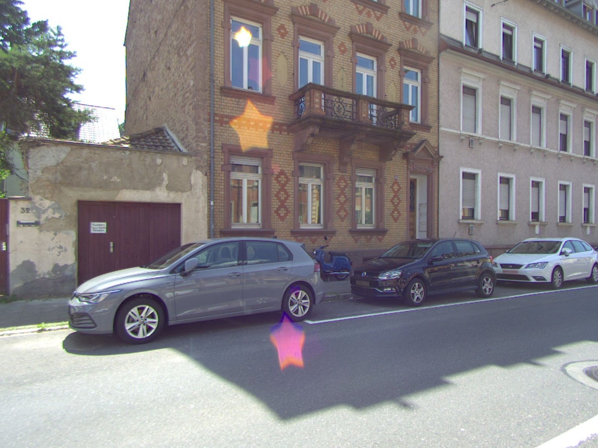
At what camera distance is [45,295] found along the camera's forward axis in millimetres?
7868

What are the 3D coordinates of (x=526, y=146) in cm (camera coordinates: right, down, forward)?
(1027, -336, 1740)

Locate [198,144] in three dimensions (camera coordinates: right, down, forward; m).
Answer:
(-2.61, -1.97, 9.59)

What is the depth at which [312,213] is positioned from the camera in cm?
1265

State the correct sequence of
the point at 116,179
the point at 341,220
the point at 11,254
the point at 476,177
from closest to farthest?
the point at 11,254, the point at 116,179, the point at 341,220, the point at 476,177

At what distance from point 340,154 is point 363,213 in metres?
2.63

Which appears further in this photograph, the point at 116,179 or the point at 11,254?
the point at 116,179

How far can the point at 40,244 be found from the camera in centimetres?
783

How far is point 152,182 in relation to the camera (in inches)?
355

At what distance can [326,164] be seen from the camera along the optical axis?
38.5 feet

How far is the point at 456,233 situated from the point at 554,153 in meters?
8.19

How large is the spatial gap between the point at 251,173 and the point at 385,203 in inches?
197

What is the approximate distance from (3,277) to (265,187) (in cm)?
640

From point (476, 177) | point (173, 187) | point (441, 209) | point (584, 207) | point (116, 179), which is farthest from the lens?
point (584, 207)

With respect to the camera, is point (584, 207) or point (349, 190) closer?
point (349, 190)

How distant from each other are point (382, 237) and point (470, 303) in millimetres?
4891

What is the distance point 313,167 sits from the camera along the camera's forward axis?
1242cm

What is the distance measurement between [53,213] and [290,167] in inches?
240

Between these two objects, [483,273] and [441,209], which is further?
[441,209]

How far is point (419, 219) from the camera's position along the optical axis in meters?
14.6

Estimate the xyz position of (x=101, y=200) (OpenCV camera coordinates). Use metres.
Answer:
(-4.61, -0.53, 8.57)

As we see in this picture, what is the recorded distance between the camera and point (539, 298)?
901 cm

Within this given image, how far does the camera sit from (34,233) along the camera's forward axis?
25.5 feet
